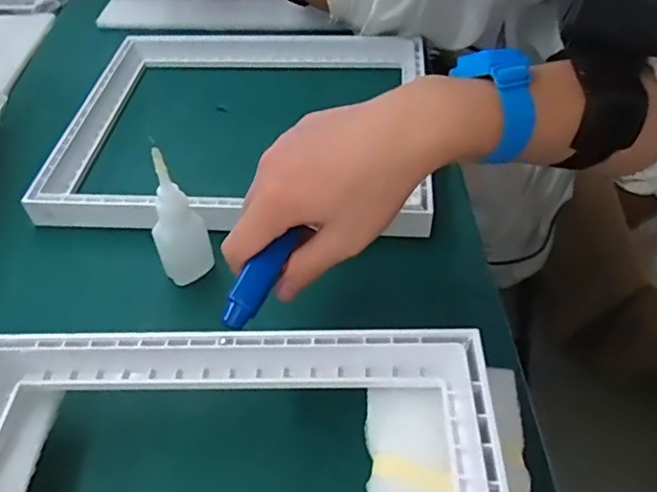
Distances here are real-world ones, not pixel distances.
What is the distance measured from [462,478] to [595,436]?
3.138 feet

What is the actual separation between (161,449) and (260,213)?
155mm

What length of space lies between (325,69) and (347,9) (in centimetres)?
6.3

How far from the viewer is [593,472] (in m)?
1.10

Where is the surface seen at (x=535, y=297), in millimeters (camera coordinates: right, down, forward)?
(365, 90, 1040)

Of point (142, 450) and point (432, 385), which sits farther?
point (142, 450)

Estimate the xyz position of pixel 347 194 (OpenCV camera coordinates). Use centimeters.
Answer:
(1.0, -2.8, 32.4)

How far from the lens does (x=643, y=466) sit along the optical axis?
3.538ft

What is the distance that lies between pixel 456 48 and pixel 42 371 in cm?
49.3

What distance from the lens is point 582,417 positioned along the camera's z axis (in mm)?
1107

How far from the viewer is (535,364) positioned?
109.5cm

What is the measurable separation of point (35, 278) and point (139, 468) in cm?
19.4

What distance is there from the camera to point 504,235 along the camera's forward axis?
0.87m

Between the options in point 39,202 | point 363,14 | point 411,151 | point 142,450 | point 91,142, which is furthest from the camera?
point 363,14

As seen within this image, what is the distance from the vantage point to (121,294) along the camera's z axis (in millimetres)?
454

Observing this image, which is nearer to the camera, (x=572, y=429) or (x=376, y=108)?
(x=376, y=108)

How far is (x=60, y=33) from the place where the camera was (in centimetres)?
65.8

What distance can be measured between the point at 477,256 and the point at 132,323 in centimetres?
25.9

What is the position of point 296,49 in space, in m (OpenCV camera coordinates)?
(-0.034, -0.207, 0.621)

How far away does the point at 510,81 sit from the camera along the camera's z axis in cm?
31.1

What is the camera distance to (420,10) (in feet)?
1.92

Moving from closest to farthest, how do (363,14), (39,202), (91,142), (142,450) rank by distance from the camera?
(142,450) → (39,202) → (91,142) → (363,14)

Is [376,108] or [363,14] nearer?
[376,108]
